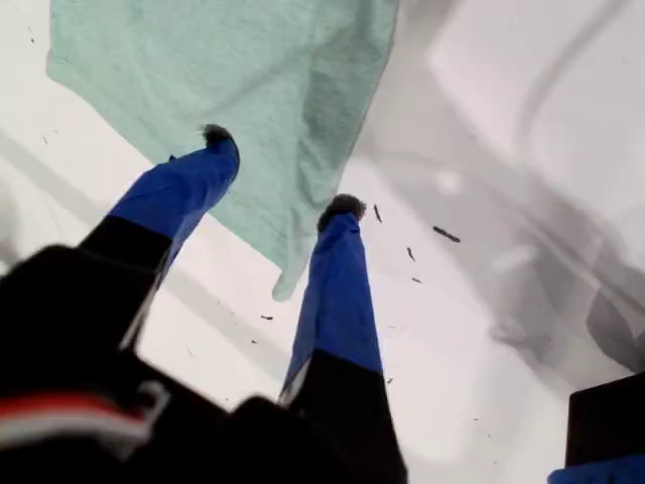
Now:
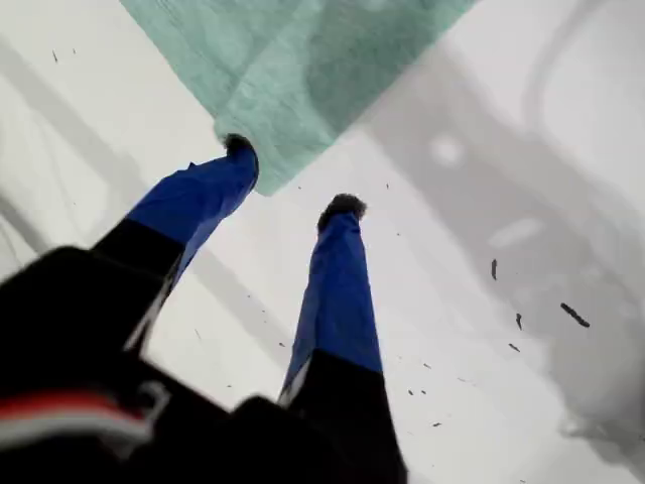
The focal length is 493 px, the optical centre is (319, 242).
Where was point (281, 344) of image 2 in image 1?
[254, 341]
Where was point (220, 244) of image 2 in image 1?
[185, 261]
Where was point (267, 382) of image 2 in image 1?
[250, 390]
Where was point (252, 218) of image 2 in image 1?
[202, 228]
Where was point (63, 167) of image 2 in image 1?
[67, 230]
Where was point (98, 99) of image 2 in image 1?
[81, 163]
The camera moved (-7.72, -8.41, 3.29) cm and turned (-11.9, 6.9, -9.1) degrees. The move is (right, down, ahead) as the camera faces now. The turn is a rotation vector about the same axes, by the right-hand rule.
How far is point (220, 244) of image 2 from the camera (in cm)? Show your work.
Same point in image 1: (185, 261)
Lens distortion: small
With the camera's turn undone = (185, 261) rotated by (11.9, -6.9, 9.1) degrees = (123, 129)
Shift in y = 129 - 244 = -115 px
Pixels from centre = 129 - 242 = -113 px
Depth = (focal length × move down - pixels from centre × move ahead) / shift = (493 × (-8.41) - (-113) × 3.29) / (-115) = (-4146.13 - (-371.77)) / (-115) = -3774.36 / (-115) = 32.8 cm
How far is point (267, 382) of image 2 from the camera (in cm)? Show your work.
Same point in image 1: (250, 390)
Lens distortion: small
With the camera's turn undone = (250, 390) rotated by (11.9, -6.9, 9.1) degrees = (177, 269)
Shift in y = 269 - 382 = -113 px
Pixels from centre = 269 - 242 = 27 px
Depth = (focal length × move down - pixels from centre × move ahead) / shift = (493 × (-8.41) - 27 × 3.29) / (-113) = (-4146.13 - 88.83) / (-113) = -4234.96 / (-113) = 37.5 cm
